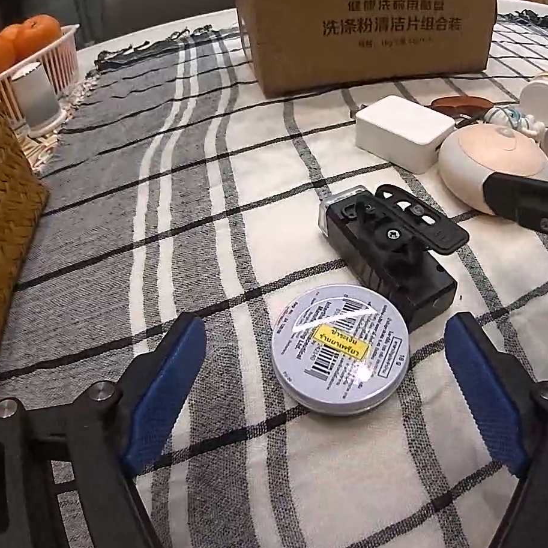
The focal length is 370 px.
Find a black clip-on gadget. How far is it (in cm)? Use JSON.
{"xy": [392, 253], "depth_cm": 14.2}
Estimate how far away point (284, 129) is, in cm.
26.0
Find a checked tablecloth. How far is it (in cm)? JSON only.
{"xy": [221, 196], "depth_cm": 20.9}
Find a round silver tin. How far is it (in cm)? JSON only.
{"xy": [340, 356], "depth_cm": 11.9}
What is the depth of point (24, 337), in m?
0.137
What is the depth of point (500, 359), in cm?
8.2
